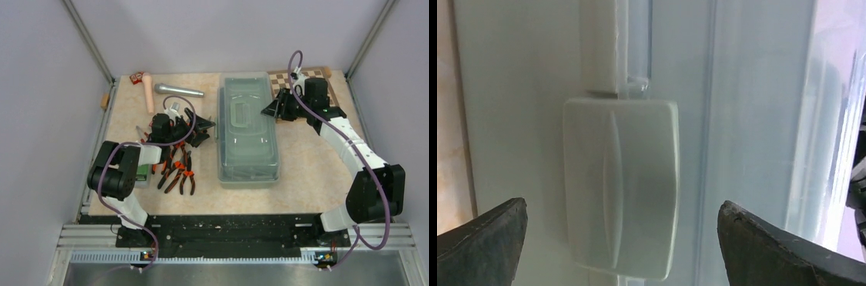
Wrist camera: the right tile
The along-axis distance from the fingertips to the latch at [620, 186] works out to 0.6 inches.
